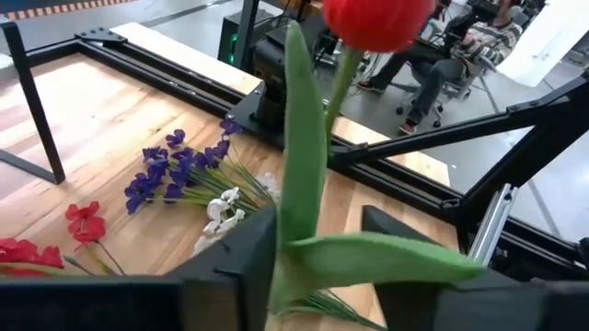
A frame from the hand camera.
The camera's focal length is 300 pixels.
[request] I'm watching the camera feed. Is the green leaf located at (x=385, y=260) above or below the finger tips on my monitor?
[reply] below
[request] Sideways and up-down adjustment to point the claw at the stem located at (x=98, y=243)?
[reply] 21.3 cm left, 12.0 cm down
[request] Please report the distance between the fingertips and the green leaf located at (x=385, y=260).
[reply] 3.3 cm
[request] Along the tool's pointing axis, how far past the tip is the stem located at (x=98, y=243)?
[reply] 16.0 cm
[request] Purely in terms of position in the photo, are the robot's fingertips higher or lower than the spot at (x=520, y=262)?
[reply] higher
